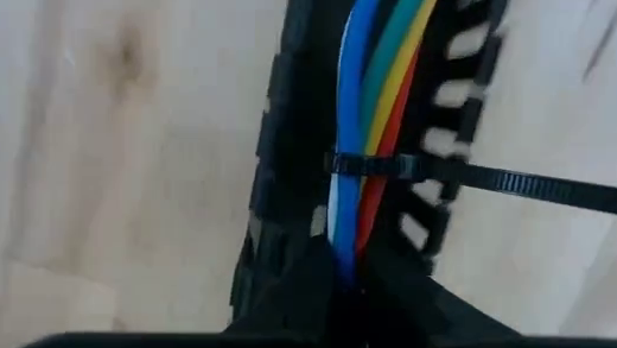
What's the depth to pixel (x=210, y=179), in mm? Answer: 128
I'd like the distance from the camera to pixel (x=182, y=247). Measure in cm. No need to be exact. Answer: 13
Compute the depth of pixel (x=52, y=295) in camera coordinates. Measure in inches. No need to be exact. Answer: 5
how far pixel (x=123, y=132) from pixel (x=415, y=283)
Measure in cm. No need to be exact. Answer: 10
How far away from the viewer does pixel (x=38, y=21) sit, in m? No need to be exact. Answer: 0.11
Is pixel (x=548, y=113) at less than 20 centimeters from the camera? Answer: Yep
